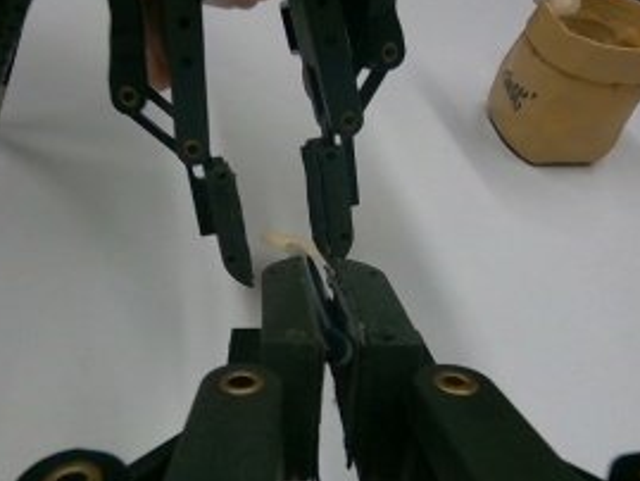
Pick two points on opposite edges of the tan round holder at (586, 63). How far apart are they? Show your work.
Physical span: about 7.4 cm
Edge pixels: (519, 37), (632, 113)
Apparent span = sqrt((632 - 519)^2 + (113 - 37)^2) = 136 px
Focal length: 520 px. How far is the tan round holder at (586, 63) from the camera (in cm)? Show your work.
Depth = focal length * physical span / apparent span = 520 * 7.4 / 136 = 28.3 cm
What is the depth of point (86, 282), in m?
0.233
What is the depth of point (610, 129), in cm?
28.9
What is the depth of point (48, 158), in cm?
28.7
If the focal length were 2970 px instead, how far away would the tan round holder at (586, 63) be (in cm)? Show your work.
Depth = focal length * physical span / apparent span = 2970 * 7.4 / 136 = 161.6 cm
